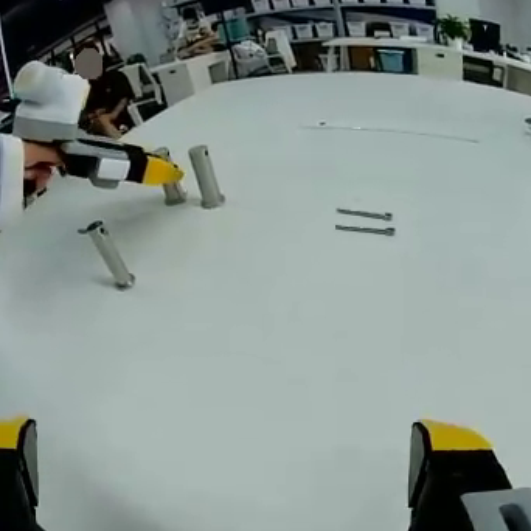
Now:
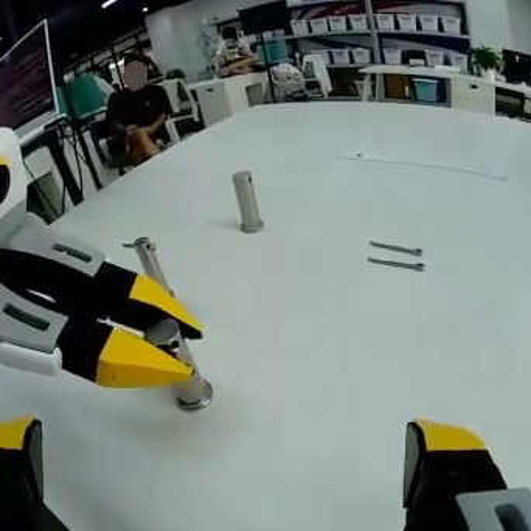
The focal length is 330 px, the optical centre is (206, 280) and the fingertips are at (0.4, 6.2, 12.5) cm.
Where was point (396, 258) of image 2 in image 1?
[365, 224]
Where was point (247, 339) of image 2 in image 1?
[214, 318]
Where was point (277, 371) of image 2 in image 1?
[249, 350]
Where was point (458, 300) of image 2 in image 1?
[435, 265]
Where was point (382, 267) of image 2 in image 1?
[351, 233]
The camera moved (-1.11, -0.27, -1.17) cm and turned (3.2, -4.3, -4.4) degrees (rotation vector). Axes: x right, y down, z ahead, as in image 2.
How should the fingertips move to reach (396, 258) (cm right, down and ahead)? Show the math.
Match in image 1: (365, 224)
Lens distortion: too large to triangulate
Depth ≈ 25.9 cm
Right of the camera ≈ 17.0 cm
Down from the camera ≈ -2.0 cm
From the fingertips = (right, down, depth) - fingertips = (17.0, -2.0, 25.9) - (0.4, 6.2, 12.5) = (16.6, -8.2, 13.4) cm
Between the fingers? no
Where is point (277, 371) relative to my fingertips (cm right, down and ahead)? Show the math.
Match in image 1: (249, 350)
Lens distortion: too large to triangulate
Depth ≈ 20.6 cm
Right of the camera ≈ 4.6 cm
Down from the camera ≈ 6.0 cm
From the fingertips = (right, down, depth) - fingertips = (4.6, 6.0, 20.6) - (0.4, 6.2, 12.5) = (4.2, -0.2, 8.1) cm
Between the fingers? no
